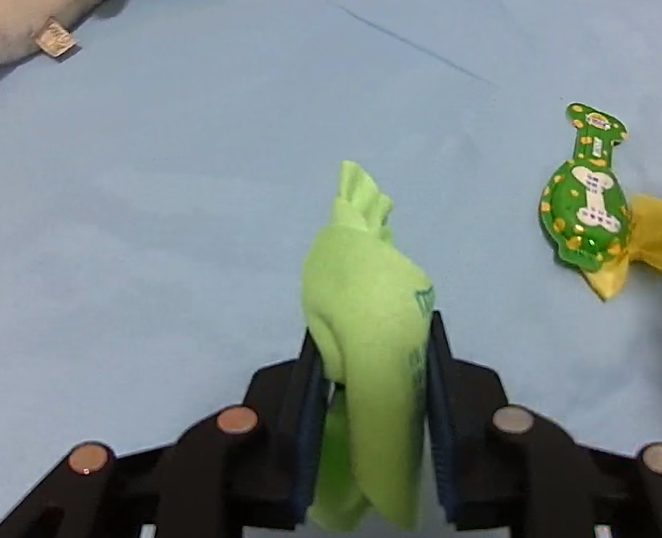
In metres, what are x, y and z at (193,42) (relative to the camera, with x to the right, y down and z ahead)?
(-0.087, -0.136, 0.274)

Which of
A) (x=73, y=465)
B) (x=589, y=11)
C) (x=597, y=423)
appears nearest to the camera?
(x=73, y=465)

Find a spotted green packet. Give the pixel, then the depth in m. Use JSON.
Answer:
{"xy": [587, 198], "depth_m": 0.200}

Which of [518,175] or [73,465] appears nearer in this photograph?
[73,465]

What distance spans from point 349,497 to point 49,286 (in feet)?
0.576

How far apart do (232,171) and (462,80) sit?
0.434 ft

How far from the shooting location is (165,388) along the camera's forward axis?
0.187 meters

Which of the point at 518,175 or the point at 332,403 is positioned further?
the point at 518,175

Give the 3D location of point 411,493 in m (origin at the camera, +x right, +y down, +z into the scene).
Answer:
(0.016, 0.048, 0.097)

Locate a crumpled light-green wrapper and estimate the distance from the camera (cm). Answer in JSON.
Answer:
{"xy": [370, 327], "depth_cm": 9.6}

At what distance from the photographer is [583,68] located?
0.825 ft

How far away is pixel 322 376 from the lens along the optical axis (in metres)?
0.101

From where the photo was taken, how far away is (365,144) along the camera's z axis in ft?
0.764

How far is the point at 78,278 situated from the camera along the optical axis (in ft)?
0.688

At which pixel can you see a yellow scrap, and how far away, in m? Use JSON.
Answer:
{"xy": [651, 246], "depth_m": 0.197}

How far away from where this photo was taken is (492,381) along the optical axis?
0.299ft

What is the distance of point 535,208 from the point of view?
21.3 cm

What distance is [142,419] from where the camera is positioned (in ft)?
0.597

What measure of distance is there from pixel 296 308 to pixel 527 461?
0.456 feet

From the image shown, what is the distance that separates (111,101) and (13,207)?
0.275ft
